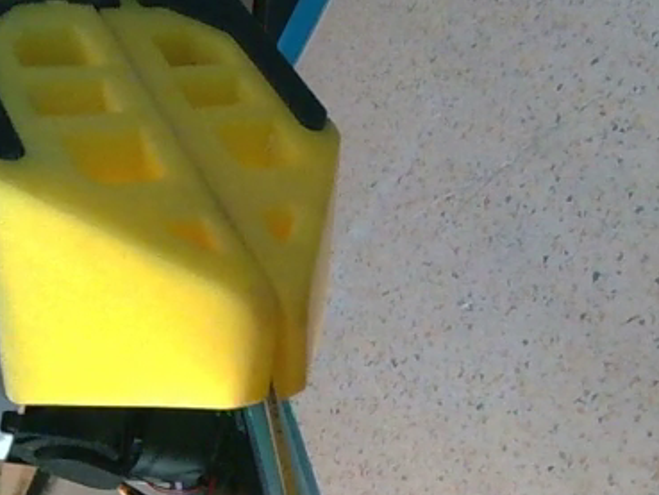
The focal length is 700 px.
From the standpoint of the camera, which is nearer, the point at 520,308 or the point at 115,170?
the point at 115,170

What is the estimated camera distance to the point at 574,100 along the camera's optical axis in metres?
0.308

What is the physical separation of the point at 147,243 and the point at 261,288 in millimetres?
13

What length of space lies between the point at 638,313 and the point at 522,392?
58 millimetres

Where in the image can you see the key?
[288,465]

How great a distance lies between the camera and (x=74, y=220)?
0.075 meters

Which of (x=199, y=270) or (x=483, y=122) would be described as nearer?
(x=199, y=270)

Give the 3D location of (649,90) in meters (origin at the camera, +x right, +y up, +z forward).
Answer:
(0.123, 0.060, 0.276)

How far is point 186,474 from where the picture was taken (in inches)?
18.26

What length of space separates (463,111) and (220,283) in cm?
32.1

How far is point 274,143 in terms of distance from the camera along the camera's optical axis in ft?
0.325

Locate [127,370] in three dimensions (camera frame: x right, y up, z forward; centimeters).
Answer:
(-2.4, -1.5, 8.1)

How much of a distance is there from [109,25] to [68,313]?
48 millimetres

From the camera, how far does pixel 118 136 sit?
3.41 inches

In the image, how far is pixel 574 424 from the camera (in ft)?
0.846

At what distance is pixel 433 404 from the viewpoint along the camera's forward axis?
0.326m

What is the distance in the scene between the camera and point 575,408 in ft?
0.851

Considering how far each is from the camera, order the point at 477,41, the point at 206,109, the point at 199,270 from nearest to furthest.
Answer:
the point at 199,270, the point at 206,109, the point at 477,41
